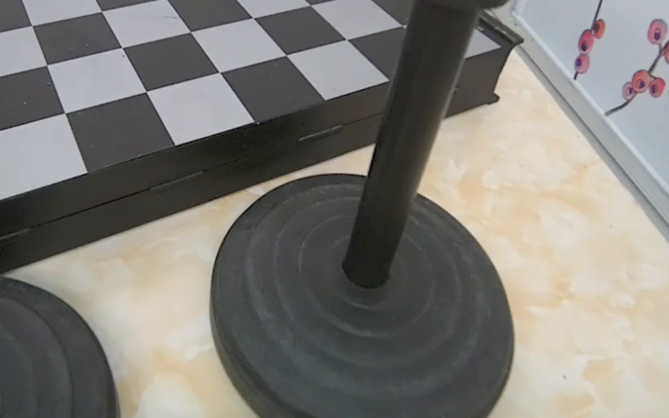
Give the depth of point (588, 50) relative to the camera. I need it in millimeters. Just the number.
452

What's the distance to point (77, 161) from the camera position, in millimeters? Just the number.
210

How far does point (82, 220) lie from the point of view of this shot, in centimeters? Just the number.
22.0

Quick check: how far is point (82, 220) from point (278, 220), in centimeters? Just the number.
8.2

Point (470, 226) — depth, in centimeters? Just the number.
28.2

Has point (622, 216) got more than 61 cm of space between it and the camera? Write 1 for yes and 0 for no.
0

